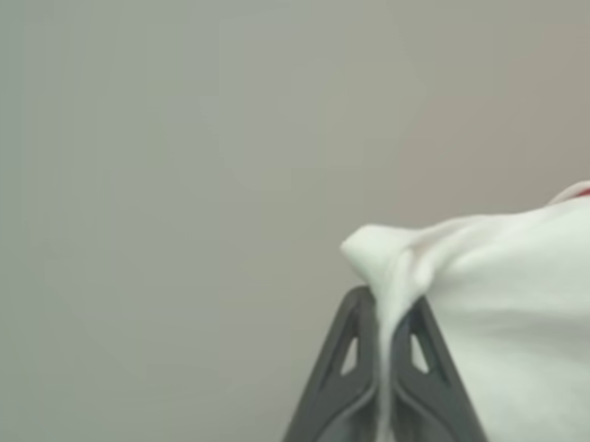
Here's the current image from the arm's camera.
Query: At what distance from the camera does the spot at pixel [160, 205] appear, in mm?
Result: 297 mm
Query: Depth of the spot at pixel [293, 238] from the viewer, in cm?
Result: 30.5 cm
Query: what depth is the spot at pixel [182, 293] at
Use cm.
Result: 31.1 cm
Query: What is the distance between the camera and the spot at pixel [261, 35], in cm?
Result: 27.6 cm
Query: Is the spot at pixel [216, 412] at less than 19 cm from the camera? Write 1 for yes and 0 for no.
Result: 0
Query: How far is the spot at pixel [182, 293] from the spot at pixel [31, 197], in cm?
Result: 8.9 cm
